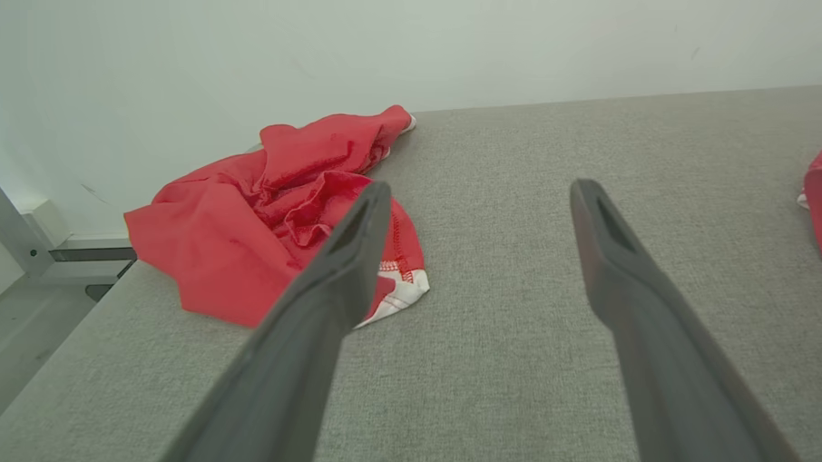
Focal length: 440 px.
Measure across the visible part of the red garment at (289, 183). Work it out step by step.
Actual span ~ 19.1 cm
Edge pixels: (177, 282), (367, 116)
Apparent span = sqrt((367 - 177)**2 + (282 - 116)**2) = 252 px
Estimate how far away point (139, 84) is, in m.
0.686
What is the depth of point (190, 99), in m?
0.695
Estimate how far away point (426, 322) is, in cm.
25.3
